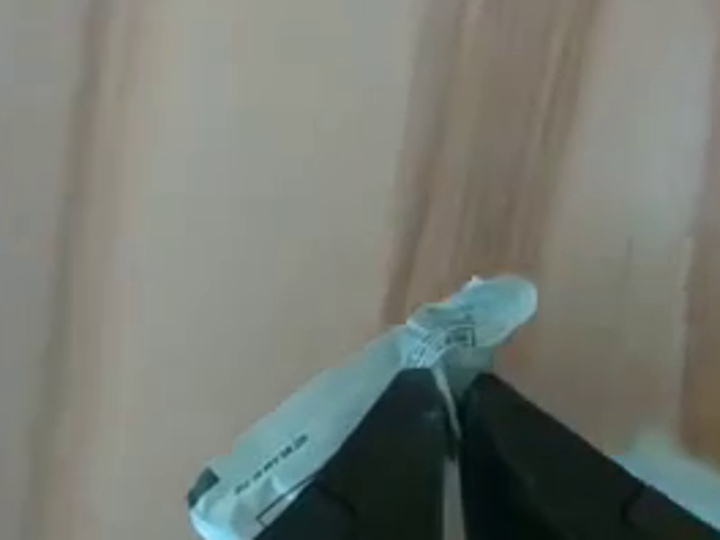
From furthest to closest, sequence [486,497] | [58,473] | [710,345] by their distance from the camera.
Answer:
[58,473], [710,345], [486,497]

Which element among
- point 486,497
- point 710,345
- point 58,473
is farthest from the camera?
point 58,473

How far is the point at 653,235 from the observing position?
12.5 cm

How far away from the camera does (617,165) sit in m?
0.127

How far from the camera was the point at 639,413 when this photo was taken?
0.125 meters

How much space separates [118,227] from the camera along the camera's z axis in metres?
0.143

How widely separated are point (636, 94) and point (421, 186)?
34 millimetres

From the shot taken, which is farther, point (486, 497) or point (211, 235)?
point (211, 235)

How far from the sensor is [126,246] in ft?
0.468

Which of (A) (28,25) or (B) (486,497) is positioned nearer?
(B) (486,497)

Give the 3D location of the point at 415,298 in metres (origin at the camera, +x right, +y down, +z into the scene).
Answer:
(0.008, 0.004, 0.132)

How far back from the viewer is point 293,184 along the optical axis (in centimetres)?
13.7

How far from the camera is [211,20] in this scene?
141 mm

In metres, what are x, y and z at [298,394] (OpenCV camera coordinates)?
(-0.009, 0.019, 0.133)

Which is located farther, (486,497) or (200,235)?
(200,235)

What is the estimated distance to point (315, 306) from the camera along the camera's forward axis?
0.136 meters

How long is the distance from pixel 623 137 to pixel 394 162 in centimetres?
3.4

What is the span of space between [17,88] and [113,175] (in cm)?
2.3

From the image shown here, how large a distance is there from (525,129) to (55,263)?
78mm

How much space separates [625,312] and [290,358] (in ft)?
0.165

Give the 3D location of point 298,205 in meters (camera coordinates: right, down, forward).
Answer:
(-0.009, -0.010, 0.137)

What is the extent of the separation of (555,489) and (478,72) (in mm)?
75

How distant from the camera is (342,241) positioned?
0.443 feet
